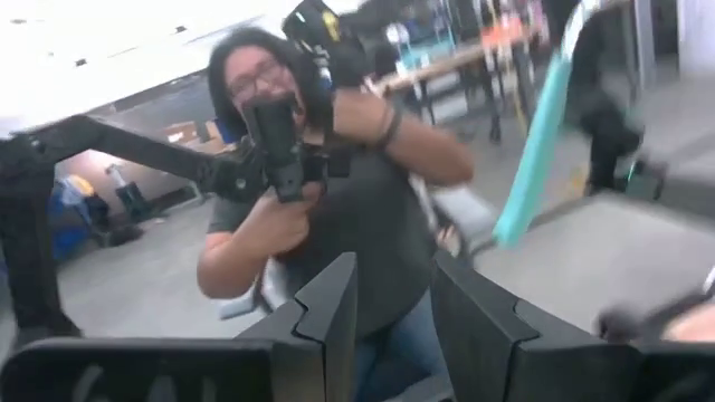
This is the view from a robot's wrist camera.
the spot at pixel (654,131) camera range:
2841 millimeters.
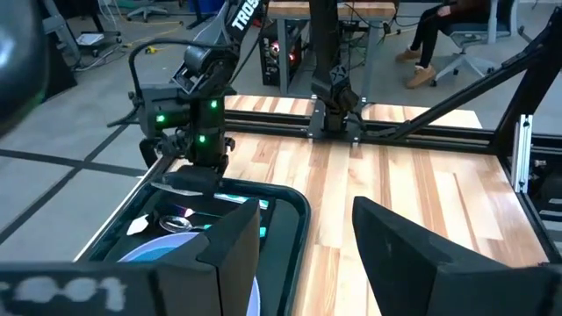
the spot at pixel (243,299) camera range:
80 millimeters.
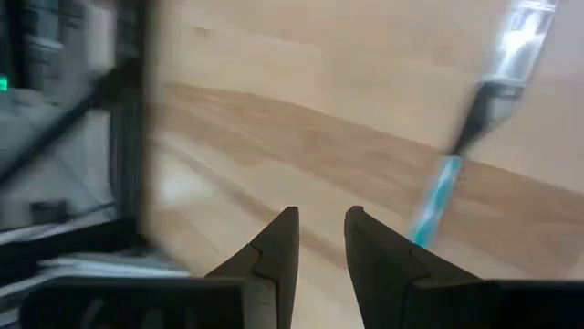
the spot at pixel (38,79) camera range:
693 millimeters.
